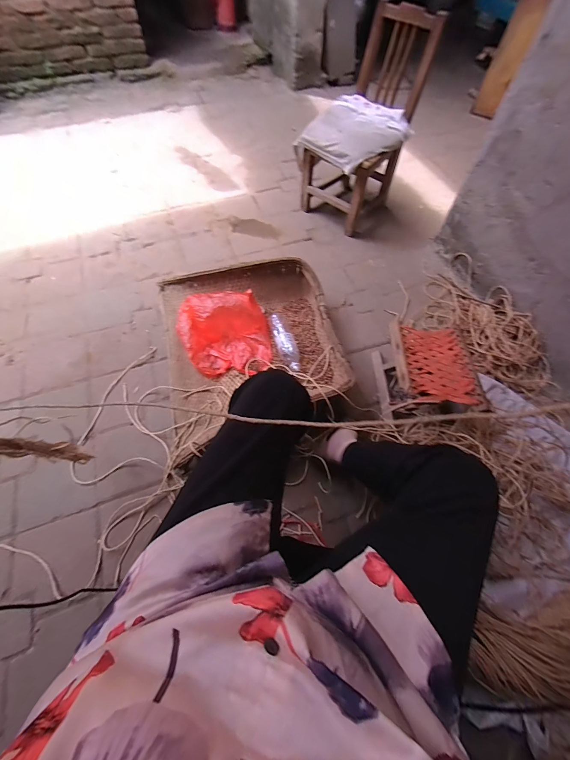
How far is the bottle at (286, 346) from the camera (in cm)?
104.5
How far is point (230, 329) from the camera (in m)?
0.969
